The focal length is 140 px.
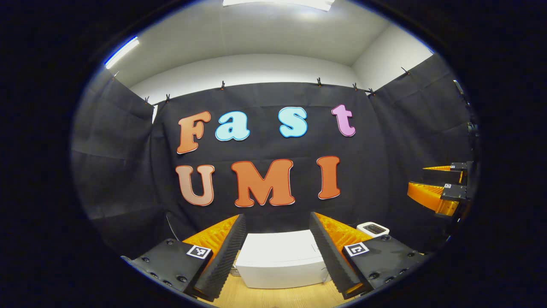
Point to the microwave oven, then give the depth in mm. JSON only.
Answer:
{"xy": [280, 259], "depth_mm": 328}

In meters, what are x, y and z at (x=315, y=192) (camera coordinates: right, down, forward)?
(0.251, 0.245, 0.764)

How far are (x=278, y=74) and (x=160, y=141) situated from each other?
4.218 ft

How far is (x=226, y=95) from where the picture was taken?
893 millimetres

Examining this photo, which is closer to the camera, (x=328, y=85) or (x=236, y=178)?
(x=236, y=178)

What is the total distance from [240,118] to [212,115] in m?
0.212

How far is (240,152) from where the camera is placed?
0.790 metres

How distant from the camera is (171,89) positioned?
3.426 ft

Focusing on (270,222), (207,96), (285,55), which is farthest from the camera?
(285,55)

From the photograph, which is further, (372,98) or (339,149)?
(372,98)

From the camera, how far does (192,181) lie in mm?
758

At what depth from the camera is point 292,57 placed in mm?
1270

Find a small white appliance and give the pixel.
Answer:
[373,229]

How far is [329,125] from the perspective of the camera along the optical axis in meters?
0.844

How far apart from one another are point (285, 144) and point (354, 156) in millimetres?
482

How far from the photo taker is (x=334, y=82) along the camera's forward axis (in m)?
1.200

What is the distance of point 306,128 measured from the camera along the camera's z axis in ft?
2.741

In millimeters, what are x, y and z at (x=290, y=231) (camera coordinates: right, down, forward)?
(111, 536, 737)

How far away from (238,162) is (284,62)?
137.4cm
